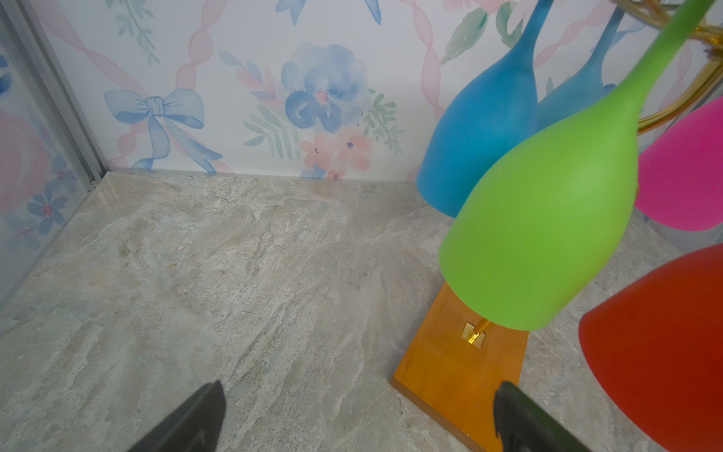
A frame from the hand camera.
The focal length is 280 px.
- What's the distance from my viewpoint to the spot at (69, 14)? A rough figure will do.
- The spot at (69, 14) sits about 38 cm away.
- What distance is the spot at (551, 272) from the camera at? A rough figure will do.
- 14 cm, roughly.
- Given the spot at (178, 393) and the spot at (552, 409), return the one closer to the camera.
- The spot at (178, 393) is nearer the lens.
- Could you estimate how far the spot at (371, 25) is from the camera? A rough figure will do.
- About 45 cm from the camera.
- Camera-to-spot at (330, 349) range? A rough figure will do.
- Looks like 33 cm.
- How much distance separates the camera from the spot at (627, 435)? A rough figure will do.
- Maybe 32 cm.
